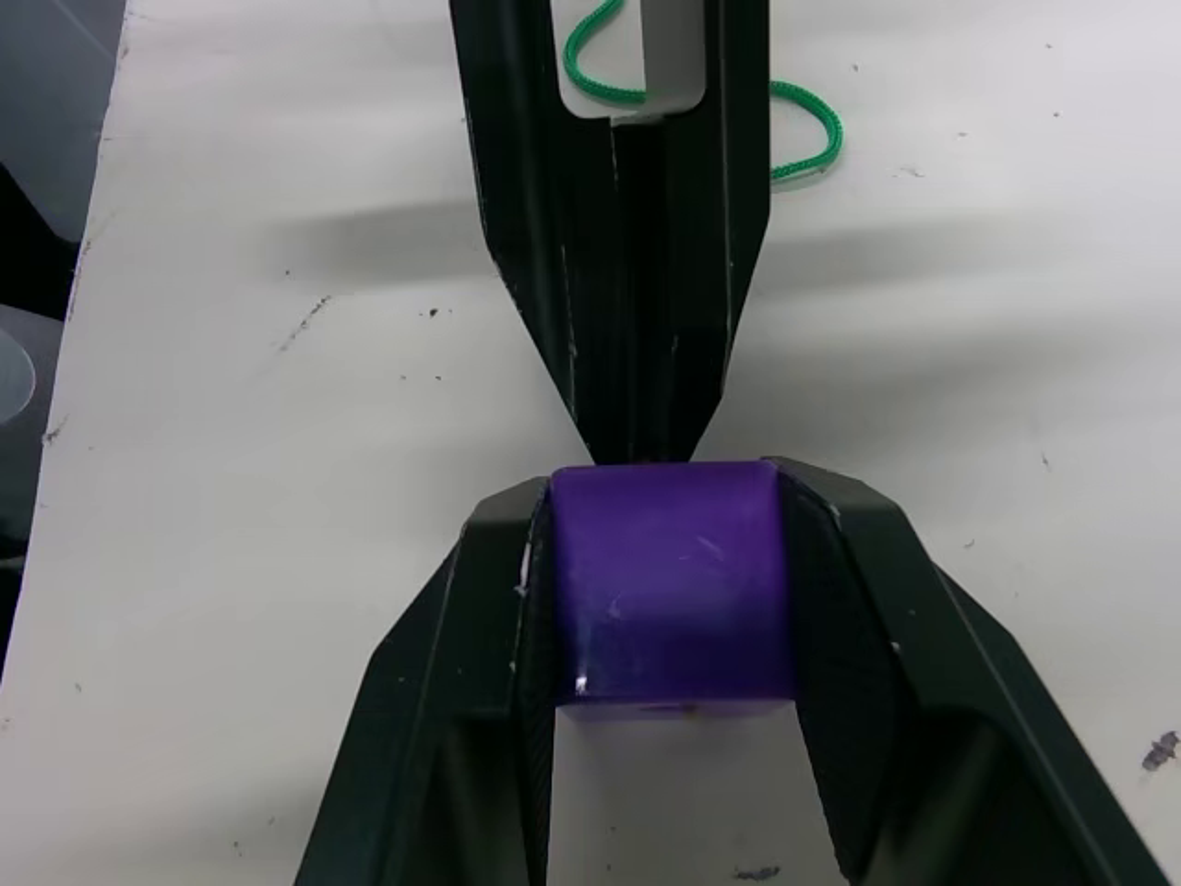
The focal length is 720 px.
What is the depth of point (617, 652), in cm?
7.9
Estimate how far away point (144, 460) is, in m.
0.125
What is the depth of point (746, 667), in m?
0.079
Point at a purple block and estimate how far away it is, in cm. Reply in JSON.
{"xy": [672, 584], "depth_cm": 8.1}
